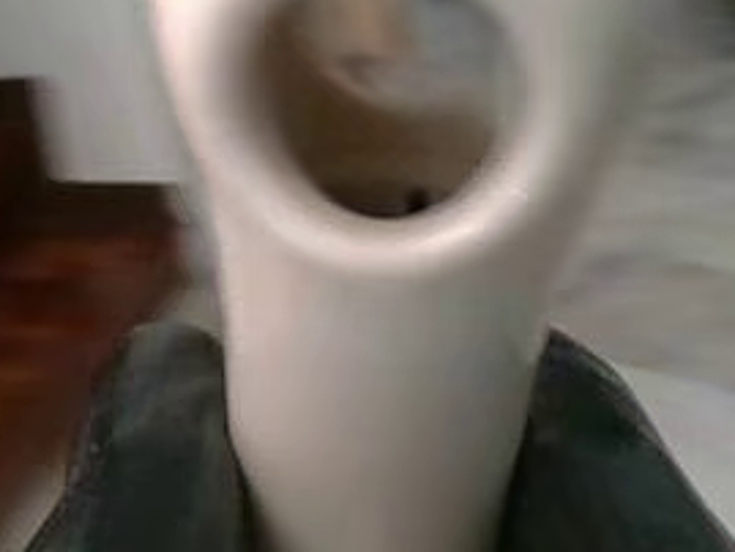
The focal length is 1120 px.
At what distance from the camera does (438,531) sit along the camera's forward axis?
0.076 meters

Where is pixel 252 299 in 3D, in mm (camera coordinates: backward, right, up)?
(-68, -7, -1)

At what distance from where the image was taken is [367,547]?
75 millimetres

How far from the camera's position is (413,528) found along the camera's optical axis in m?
0.075

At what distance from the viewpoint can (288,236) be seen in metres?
0.064

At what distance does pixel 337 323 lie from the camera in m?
0.065

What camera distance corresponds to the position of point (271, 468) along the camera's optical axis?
7.4 centimetres

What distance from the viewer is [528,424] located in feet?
0.268

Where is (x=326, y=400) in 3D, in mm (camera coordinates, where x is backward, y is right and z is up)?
(-69, -3, -8)

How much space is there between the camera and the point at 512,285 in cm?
6.6

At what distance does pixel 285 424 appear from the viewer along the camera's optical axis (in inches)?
2.80
